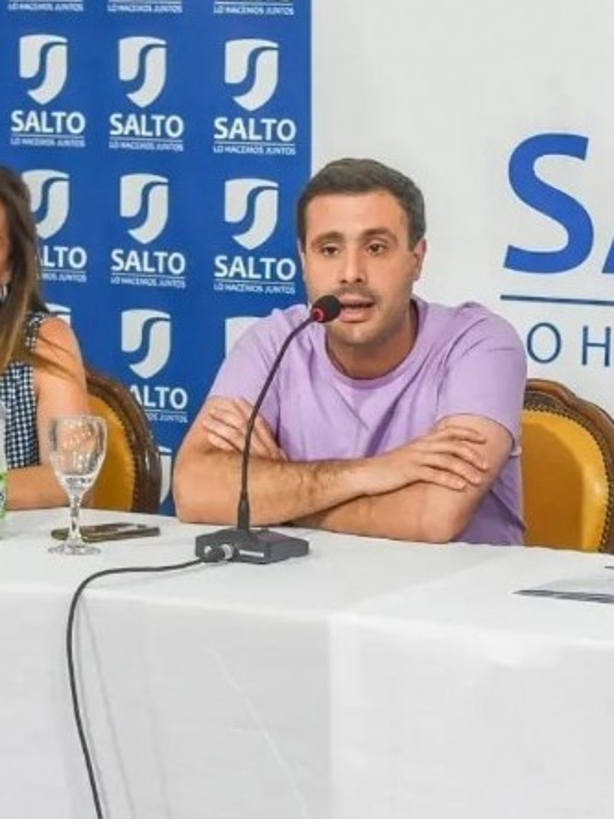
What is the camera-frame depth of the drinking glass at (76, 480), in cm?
273.0
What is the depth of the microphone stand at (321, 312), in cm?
263.1
